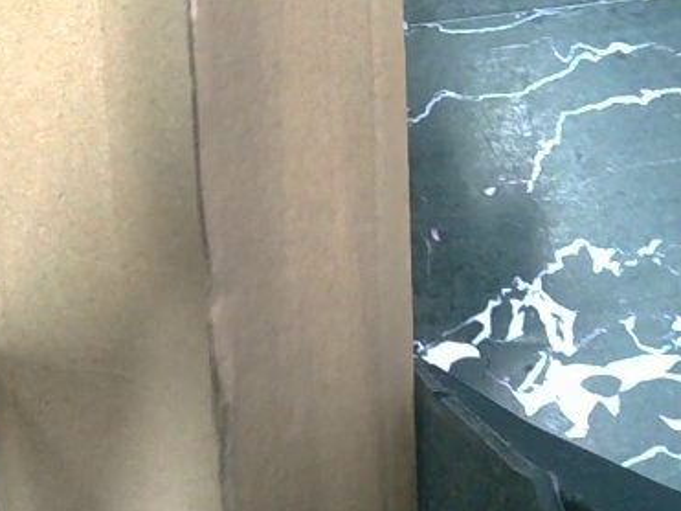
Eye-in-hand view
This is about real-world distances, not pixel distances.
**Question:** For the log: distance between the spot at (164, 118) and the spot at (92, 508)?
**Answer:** roughly 6.7 centimetres

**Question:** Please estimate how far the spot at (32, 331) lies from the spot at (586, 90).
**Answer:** roughly 14.7 centimetres

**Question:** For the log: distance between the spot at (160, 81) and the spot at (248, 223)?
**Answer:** roughly 2.5 centimetres

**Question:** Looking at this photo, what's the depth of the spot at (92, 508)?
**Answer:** roughly 13.0 centimetres

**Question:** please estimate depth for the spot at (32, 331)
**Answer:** roughly 13.1 centimetres

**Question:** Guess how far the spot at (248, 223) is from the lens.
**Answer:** roughly 11.7 centimetres

